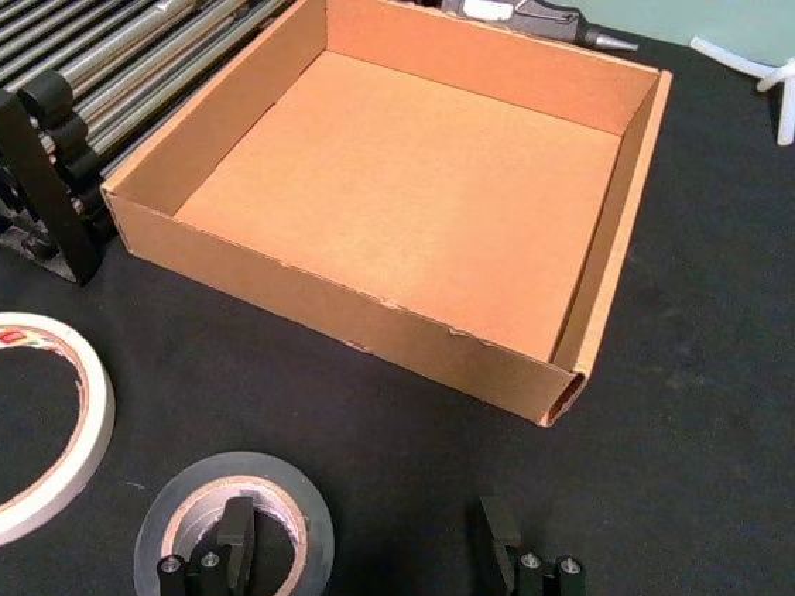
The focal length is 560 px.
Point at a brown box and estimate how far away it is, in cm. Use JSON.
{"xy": [357, 329], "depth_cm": 21.7}
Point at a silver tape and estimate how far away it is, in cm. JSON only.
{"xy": [312, 500], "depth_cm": 18.0}
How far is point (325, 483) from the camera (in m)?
0.197
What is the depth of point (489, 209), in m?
0.273
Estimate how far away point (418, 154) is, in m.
0.296
